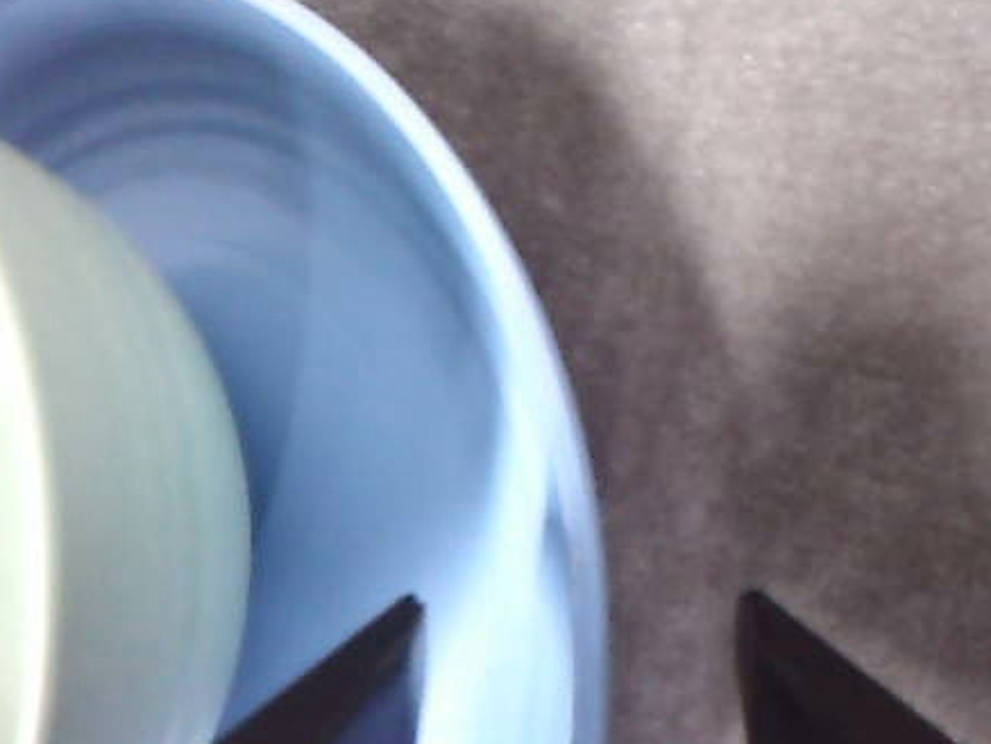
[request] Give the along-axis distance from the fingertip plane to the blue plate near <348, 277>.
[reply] 5.5 centimeters.
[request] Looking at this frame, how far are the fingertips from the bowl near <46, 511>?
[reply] Estimated at 6.0 centimeters.
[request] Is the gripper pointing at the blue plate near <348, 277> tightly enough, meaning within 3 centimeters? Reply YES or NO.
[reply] NO
